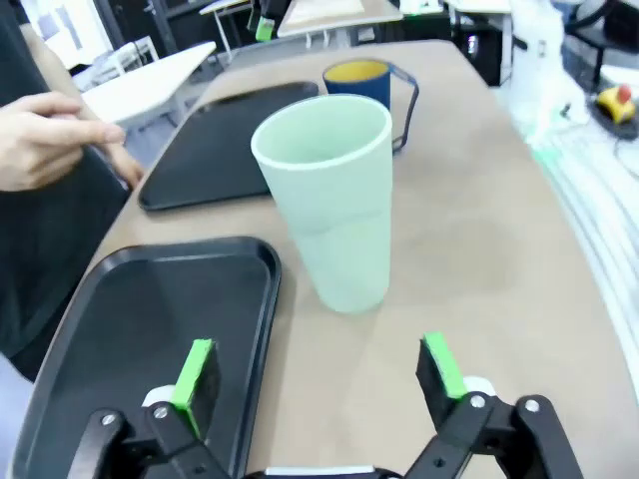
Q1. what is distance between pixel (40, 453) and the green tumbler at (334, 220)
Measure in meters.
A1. 0.363 meters.

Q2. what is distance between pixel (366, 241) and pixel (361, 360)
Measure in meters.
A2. 0.097 meters.

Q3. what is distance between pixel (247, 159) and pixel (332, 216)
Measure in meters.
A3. 0.332 meters.

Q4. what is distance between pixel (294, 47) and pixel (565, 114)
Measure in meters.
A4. 3.674 meters.

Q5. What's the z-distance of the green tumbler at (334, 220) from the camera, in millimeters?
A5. 215 millimeters.

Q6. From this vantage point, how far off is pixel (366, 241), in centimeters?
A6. 23.9 centimeters.

